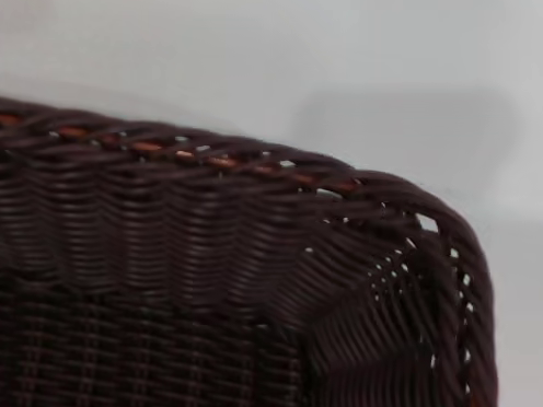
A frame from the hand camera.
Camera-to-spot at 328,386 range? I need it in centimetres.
About 28.9 centimeters.
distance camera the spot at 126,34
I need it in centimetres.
About 34.0 centimeters.
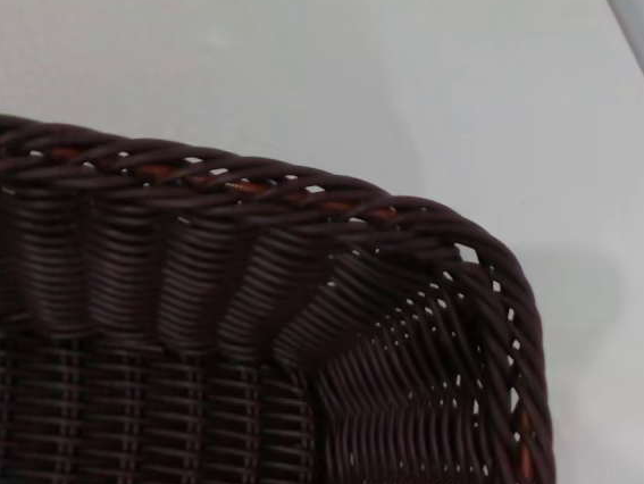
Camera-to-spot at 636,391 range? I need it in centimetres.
About 33.2 centimeters.
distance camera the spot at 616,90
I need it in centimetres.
About 36.9 centimeters.
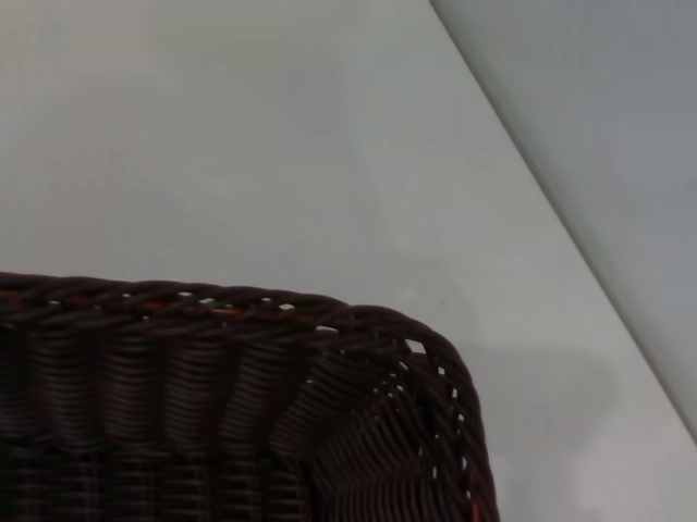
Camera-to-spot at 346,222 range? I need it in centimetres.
About 37.2 centimeters.
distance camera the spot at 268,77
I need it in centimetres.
About 39.8 centimeters.
